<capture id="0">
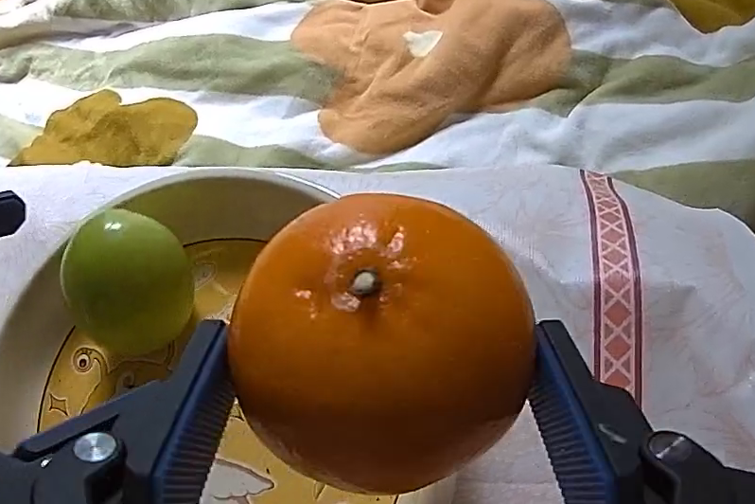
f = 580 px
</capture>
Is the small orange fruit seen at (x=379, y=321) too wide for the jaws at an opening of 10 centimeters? no
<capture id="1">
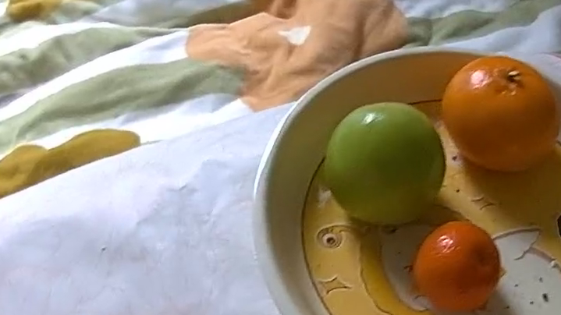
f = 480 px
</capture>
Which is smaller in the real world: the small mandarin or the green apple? small mandarin
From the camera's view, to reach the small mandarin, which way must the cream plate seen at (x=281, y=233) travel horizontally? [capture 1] right
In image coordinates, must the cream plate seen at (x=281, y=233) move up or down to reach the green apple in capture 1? up
